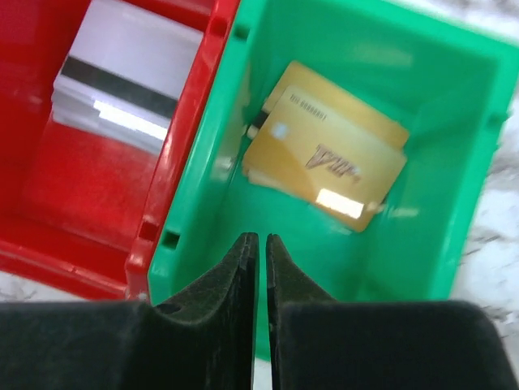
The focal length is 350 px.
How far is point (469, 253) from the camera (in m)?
0.22
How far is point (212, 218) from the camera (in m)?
0.20
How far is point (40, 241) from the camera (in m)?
0.19
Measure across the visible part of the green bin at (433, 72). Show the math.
Physical size ≈ 12.5 cm
Edge pixels: (200, 128), (471, 218)
Size in the image = sqrt((471 - 200)^2 + (218 - 128)^2) = 286 px
